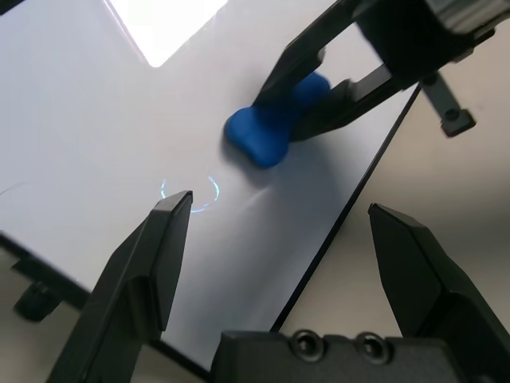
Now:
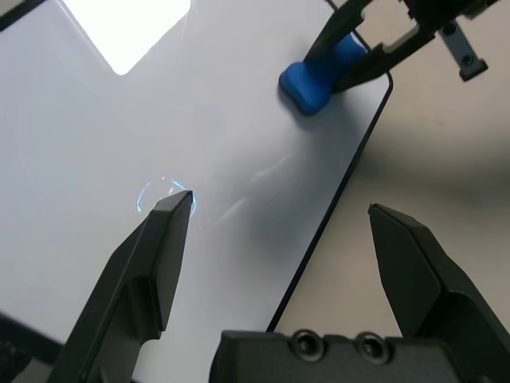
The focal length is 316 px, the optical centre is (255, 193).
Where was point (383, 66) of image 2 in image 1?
moved
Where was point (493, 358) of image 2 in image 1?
on the gripper
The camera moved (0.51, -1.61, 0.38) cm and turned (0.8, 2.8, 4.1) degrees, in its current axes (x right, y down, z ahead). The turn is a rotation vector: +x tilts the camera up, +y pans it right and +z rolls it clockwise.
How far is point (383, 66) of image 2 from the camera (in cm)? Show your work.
Same point in image 1: it moved, so can't triangulate
Depth by eye ≈ 22.9 cm
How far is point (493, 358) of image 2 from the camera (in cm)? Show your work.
Same point in image 1: it moves with the camera, so can't triangulate
Depth by eye ≈ 6.8 cm
